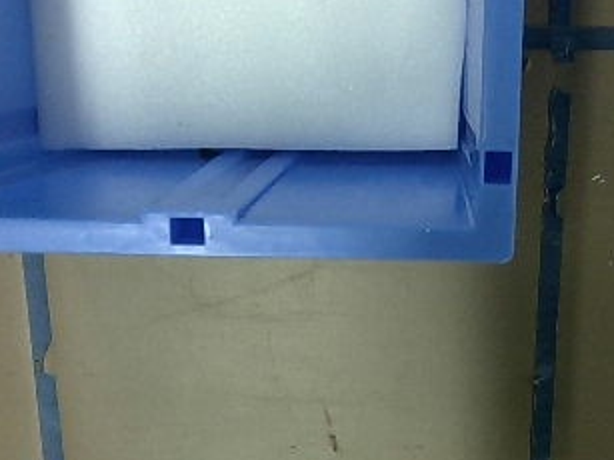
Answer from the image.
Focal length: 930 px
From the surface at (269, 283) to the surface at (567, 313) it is 141mm.
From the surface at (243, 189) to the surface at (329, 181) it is 37mm.
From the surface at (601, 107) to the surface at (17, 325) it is 291mm.
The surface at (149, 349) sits 456mm from the camera.
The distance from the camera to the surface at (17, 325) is 462mm.
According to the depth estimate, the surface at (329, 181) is 354mm from the camera.
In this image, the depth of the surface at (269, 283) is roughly 440mm.
